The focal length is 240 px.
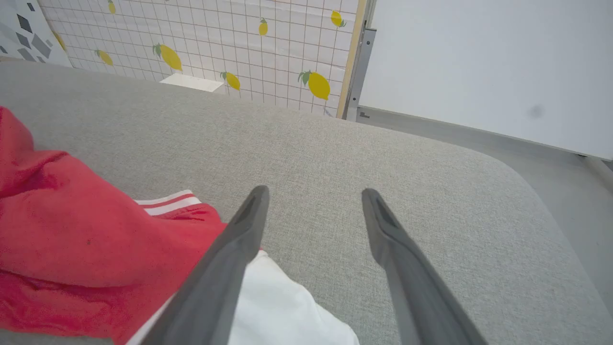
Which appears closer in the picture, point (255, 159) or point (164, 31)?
point (255, 159)

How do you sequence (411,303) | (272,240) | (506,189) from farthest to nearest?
(506,189) > (272,240) > (411,303)

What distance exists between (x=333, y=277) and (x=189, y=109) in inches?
11.74

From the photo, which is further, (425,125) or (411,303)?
(425,125)

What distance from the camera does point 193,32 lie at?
80.9 cm

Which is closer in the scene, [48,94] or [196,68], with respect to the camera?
[48,94]

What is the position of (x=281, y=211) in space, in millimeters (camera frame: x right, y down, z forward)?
(-23, 37, 220)

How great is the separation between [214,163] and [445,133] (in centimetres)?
104.9

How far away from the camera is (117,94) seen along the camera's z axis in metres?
0.347

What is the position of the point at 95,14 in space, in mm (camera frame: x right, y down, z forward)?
(-804, -596, 845)

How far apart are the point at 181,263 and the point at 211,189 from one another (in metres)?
0.089

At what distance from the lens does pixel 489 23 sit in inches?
29.01

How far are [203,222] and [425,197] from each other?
22.1 cm

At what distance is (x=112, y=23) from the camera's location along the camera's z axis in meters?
0.853

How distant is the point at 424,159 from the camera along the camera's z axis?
0.307 m

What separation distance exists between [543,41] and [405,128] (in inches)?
20.23

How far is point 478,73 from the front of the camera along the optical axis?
0.837 metres

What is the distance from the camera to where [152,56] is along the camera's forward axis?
35.81 inches

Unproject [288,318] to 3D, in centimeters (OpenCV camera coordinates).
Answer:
(-1.2, 9.2, 14.7)

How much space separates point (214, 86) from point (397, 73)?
2.293ft

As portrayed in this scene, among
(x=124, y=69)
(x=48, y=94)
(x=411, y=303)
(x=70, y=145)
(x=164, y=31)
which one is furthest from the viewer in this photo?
(x=124, y=69)

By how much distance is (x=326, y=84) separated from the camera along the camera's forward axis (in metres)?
0.820

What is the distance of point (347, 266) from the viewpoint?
0.189 meters
